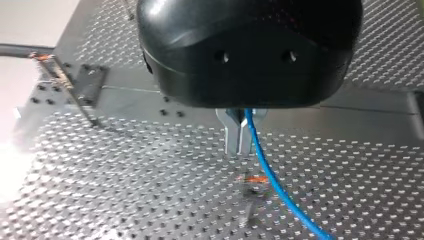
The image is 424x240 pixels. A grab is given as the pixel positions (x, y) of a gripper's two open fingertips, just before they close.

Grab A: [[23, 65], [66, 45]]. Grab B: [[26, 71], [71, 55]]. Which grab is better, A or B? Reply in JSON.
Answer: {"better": "B", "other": "misses"}

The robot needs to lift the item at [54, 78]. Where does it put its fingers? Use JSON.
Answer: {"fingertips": [[35, 75], [64, 62]]}

